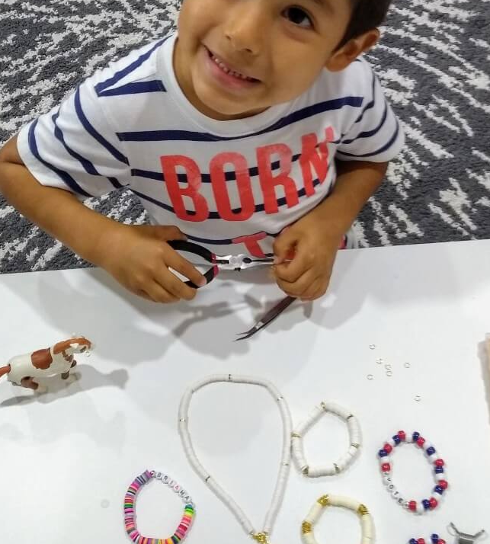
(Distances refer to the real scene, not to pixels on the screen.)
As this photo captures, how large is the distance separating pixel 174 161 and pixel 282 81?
0.51ft

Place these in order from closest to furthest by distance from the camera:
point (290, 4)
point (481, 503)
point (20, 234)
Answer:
point (290, 4) < point (481, 503) < point (20, 234)

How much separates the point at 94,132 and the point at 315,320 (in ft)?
0.81

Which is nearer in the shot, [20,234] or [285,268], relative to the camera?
[285,268]

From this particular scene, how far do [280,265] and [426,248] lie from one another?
0.14 m

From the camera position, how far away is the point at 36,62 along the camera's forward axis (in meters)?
1.27

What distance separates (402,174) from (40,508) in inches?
30.8

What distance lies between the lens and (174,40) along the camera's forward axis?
0.60 metres

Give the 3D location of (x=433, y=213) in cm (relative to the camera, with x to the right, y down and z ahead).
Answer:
(29, -9, 114)

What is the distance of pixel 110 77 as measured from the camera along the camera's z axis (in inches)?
24.5

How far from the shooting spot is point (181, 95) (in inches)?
23.7

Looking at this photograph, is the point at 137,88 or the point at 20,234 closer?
the point at 137,88

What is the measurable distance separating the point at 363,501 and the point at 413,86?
0.83m

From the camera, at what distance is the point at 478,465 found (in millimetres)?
593

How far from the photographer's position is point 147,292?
0.64m

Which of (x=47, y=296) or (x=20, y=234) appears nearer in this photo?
(x=47, y=296)

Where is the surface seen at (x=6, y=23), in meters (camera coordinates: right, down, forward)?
(-0.43, -0.44, 1.31)

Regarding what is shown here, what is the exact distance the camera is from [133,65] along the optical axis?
2.04ft

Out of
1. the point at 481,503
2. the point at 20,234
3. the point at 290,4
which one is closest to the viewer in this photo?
the point at 290,4

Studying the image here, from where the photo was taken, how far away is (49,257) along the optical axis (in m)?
1.12

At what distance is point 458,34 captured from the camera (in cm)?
127

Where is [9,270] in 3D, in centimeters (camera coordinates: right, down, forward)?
(-35, 0, 112)

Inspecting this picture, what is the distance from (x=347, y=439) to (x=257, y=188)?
0.76 feet
